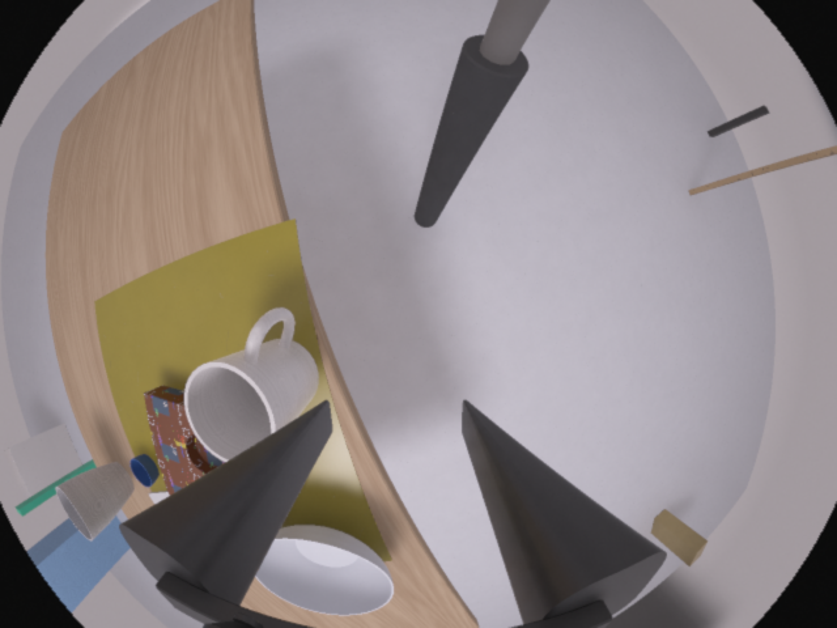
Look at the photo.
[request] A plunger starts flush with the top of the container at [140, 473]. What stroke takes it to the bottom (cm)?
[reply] 2 centimetres
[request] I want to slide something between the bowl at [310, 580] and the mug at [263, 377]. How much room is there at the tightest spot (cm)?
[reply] 12 centimetres
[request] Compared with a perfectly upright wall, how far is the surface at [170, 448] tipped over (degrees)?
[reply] 90 degrees
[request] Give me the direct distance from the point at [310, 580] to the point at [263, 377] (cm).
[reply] 34 centimetres
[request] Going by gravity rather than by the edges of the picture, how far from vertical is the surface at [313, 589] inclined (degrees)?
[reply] 34 degrees
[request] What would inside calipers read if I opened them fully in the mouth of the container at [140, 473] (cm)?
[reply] 5 centimetres
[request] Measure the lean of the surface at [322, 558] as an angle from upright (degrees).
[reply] 89 degrees
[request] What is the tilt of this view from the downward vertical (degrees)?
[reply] 6 degrees
